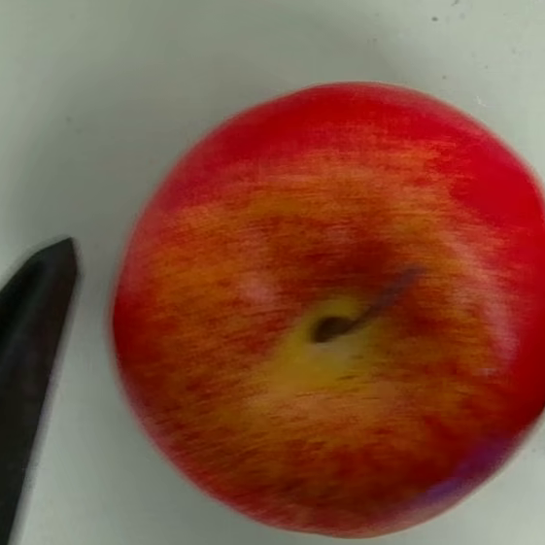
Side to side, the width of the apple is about 2.6 in.
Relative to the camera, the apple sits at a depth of 3.6 in.
